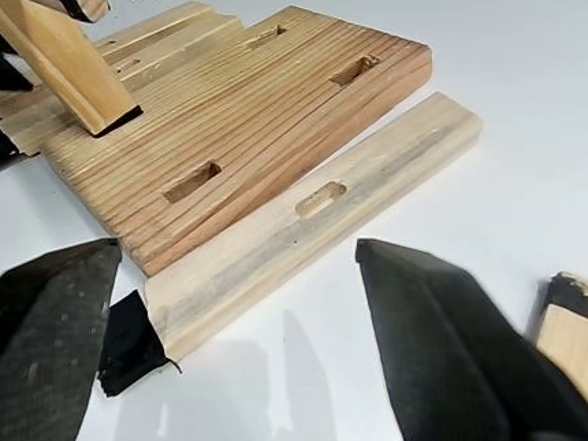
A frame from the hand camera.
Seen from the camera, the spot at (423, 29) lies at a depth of 12.7 inches.
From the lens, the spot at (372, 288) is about 3.8 inches away.
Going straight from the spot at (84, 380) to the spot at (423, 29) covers 13.0 inches.
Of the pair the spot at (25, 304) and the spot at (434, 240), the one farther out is the spot at (434, 240).
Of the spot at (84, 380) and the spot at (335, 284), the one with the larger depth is the spot at (335, 284).
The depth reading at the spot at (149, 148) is 9.2 inches.
